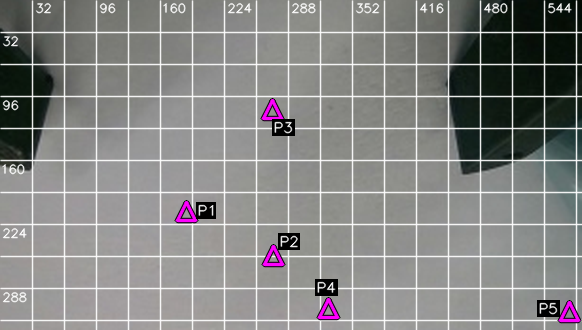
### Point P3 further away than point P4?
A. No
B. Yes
A

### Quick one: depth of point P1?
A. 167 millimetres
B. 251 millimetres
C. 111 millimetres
C

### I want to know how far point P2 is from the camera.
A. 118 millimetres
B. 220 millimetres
A

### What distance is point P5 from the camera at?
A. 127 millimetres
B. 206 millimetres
A

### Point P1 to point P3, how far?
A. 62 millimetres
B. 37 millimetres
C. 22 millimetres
B

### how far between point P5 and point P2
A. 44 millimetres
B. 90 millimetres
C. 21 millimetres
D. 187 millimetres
B

